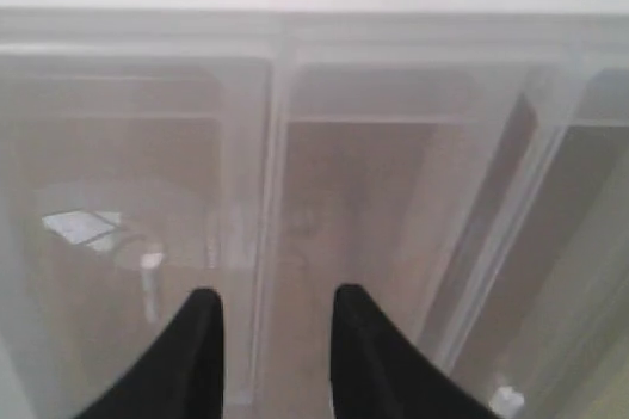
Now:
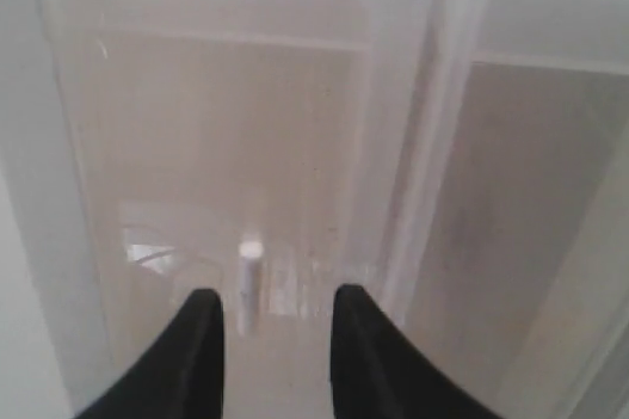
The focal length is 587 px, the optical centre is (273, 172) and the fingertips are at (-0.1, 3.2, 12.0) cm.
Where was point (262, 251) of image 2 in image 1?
[161, 257]
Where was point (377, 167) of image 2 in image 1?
[242, 192]
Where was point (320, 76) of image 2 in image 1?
[193, 135]
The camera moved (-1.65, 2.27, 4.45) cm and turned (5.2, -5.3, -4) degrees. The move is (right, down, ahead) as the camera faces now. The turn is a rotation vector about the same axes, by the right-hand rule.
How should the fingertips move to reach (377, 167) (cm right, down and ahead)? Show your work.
Same point in image 1: (242, 192)
Lens distortion: small
Without the rotation = (242, 192) rotated by (-5.2, 5.3, 4) degrees = (293, 245)
Shift in x = 293 - 377 = -84 px
Pixels from centre = 293 - 273 = 20 px
Depth = (focal length * move right - pixels from centre * move ahead) / shift = (587 * (-1.65) - 20 * 4.45) / (-84) = (-968.55 - 89) / (-84) = -1057.55 / (-84) = 12.6 cm
Right of the camera = (x - centre x) * depth / focal length = (377 - 273) * 12.6 / 587 = 2.2 cm
Down from the camera = (y - centre y) * depth / focal length = (167 - 172) * 12.6 / 587 = -0.1 cm
From the fingertips = (right, down, depth) - fingertips = (2.2, -0.1, 12.6) - (-0.1, 3.2, 12.0) = (2.3, -3.3, 0.6) cm
Between the fingers? no
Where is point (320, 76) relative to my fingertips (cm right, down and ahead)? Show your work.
Same point in image 1: (193, 135)
Lens distortion: small
Without the rotation = (193, 135) rotated by (-5.2, 5.3, 4) degrees = (249, 185)
Shift in y = 185 - 76 = 109 px
Pixels from centre = 185 - 172 = 13 px
Depth = (focal length * move down - pixels from centre * move ahead) / shift = (587 * 2.27 - 13 * 4.45) / 109 = (1332.49 - 57.85) / 109 = 1274.64 / 109 = 11.7 cm
Right of the camera = (x - centre x) * depth / focal length = (320 - 273) * 11.7 / 587 = 0.9 cm
Down from the camera = (y - centre y) * depth / focal length = (76 - 172) * 11.7 / 587 = -1.9 cm
From the fingertips = (right, down, depth) - fingertips = (0.9, -1.9, 11.7) - (-0.1, 3.2, 12.0) = (1.0, -5.1, -0.3) cm
Between the fingers? no
